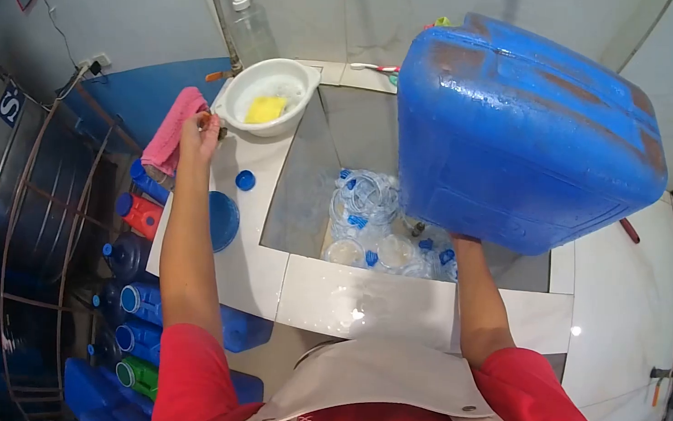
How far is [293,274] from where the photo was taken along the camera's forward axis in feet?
1.63

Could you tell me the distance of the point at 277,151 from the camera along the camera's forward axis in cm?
58.4

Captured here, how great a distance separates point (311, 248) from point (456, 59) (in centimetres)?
77.3

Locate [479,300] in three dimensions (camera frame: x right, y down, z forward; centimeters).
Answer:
(21.8, 14.1, 37.7)

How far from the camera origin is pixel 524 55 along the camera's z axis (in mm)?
191

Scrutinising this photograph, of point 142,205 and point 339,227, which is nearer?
point 339,227

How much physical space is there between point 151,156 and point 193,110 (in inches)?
4.56

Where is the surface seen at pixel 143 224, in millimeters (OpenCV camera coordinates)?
(-901, 65, 1076)

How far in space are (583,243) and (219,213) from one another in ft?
2.59

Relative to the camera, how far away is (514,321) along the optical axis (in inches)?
16.83

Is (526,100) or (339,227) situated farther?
(339,227)

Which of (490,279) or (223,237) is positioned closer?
(490,279)

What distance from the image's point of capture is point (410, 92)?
224 millimetres

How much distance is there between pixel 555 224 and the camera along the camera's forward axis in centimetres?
27.6

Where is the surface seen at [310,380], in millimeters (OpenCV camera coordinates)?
(-32, 180, 259)

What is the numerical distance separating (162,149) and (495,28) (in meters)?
0.52

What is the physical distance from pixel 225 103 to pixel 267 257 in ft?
1.11

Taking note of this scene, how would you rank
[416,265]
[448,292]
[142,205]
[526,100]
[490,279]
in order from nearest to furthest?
[526,100] < [490,279] < [448,292] < [416,265] < [142,205]

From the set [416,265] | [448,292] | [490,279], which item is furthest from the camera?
[416,265]

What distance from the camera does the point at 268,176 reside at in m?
0.56

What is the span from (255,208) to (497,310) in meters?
0.47

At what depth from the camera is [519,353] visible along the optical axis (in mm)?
261

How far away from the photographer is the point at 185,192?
1.151 feet
